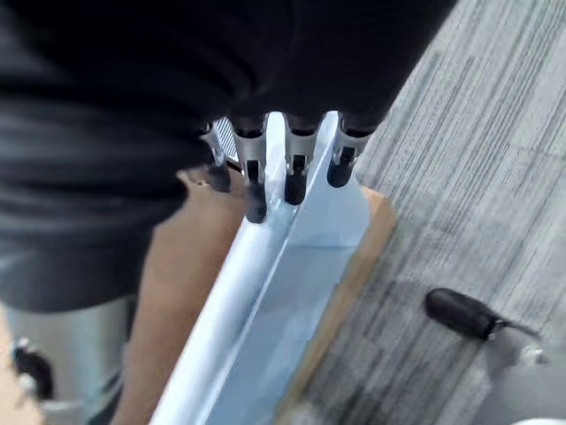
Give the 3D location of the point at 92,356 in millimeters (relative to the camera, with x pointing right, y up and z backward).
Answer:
(-56, -41, -88)

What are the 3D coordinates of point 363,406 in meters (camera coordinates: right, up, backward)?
(0.192, -0.370, -0.573)

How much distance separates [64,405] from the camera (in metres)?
0.094

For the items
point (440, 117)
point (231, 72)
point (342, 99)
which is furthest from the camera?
point (440, 117)

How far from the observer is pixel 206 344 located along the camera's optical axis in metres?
0.160

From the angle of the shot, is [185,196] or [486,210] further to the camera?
[486,210]

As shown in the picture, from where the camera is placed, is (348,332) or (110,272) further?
(348,332)

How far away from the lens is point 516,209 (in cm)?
47.6

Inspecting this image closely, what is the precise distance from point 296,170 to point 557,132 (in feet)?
1.902

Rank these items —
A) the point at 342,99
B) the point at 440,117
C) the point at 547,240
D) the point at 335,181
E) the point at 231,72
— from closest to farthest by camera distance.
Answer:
the point at 231,72 → the point at 342,99 → the point at 335,181 → the point at 547,240 → the point at 440,117

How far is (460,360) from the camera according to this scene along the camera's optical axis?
0.500m

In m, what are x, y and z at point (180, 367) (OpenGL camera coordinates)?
(-0.053, -0.083, -0.166)

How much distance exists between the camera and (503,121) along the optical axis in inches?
19.33

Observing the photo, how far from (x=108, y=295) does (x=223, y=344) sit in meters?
0.096

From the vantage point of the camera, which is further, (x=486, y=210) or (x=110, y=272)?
(x=486, y=210)

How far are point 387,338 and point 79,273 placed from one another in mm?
604

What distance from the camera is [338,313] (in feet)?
1.866

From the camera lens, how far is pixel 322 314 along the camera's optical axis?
0.489 metres

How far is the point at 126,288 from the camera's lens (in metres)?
0.083

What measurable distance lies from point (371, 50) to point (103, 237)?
0.249ft

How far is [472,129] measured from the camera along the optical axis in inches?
20.20

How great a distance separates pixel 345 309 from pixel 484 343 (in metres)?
0.239

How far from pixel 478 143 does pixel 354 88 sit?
1.883 ft
